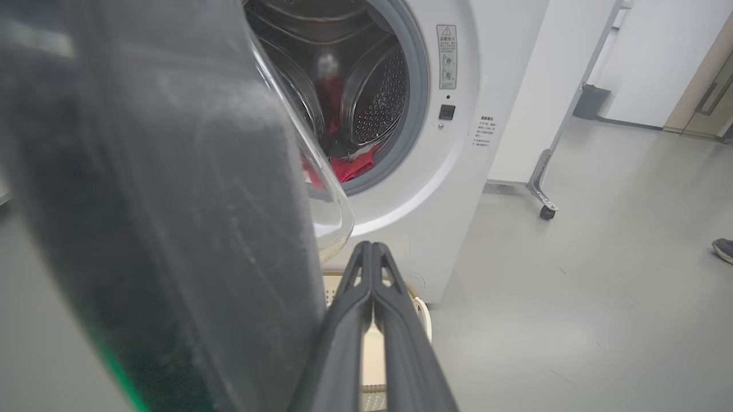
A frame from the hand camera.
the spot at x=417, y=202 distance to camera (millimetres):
431
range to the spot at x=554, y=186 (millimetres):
1222
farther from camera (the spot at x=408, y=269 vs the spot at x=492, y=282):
spot at x=492, y=282
